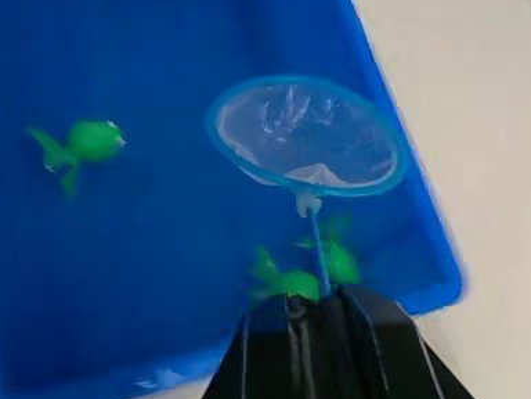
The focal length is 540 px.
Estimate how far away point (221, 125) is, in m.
0.219
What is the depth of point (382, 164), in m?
0.211
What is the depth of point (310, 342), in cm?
7.3
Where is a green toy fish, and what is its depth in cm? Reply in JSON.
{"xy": [94, 140], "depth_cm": 22.1}
